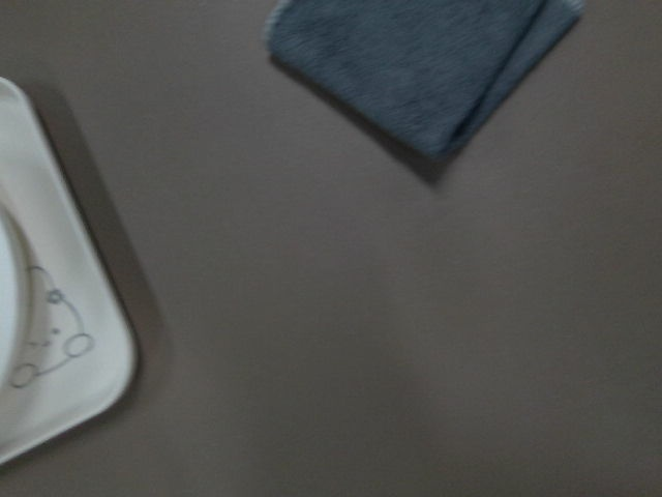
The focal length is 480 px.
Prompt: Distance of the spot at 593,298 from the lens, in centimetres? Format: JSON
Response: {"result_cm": 23.8}

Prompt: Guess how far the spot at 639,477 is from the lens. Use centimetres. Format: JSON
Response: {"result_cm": 23.1}

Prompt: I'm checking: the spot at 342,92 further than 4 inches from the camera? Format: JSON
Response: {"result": true}

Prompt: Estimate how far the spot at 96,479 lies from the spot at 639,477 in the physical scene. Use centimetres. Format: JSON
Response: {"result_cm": 29.5}

